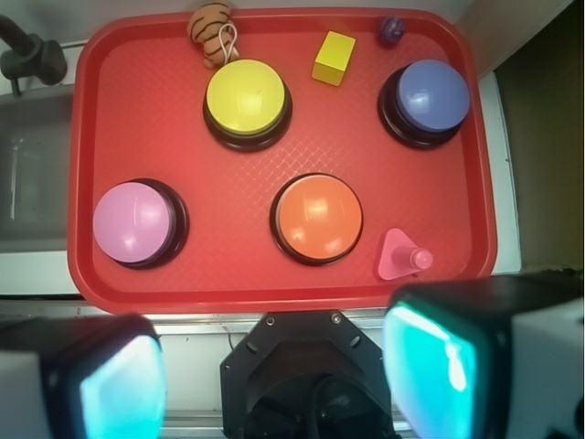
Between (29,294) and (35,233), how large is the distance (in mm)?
62

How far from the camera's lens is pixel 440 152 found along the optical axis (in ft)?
0.98

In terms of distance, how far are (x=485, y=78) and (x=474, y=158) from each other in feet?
0.33

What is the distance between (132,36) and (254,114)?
0.17 metres

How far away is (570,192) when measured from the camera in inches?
9.45

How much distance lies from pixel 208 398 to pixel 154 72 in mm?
330

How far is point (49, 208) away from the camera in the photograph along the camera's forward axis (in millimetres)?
294

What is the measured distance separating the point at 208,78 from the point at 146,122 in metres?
0.08

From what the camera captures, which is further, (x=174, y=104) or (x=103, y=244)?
(x=174, y=104)

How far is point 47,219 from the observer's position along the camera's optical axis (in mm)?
294

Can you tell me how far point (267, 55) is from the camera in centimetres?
30.5

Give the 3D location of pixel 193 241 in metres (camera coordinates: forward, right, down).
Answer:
(0.290, -0.081, 0.017)

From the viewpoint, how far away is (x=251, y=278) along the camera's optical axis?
287 mm

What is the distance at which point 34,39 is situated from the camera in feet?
0.89

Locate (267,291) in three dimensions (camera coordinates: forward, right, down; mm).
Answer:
(285, -10, 64)

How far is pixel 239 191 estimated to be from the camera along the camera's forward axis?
0.29m

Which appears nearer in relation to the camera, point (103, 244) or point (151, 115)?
point (103, 244)

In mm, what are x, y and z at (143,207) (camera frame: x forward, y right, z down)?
(255, -115, -14)

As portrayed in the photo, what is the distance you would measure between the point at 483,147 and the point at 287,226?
21.2 cm

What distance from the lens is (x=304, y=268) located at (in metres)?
0.29
